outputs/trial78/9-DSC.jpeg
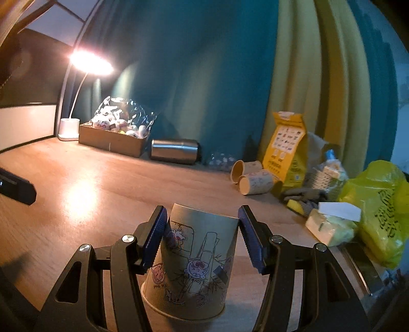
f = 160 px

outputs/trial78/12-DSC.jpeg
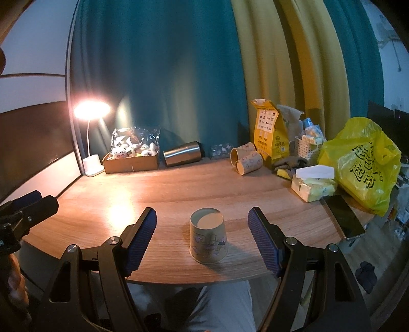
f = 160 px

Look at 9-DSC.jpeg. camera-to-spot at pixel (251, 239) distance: 8 cm
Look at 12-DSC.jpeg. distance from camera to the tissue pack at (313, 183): 34 cm
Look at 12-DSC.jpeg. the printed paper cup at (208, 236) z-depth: 22 cm
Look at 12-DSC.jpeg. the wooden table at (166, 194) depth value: 46 cm
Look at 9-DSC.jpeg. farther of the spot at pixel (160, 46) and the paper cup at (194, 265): the spot at pixel (160, 46)
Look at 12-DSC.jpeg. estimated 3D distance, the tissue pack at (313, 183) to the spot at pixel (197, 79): 59 cm
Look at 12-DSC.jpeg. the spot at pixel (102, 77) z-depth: 53 cm
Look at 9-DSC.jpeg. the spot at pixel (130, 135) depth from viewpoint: 48 cm
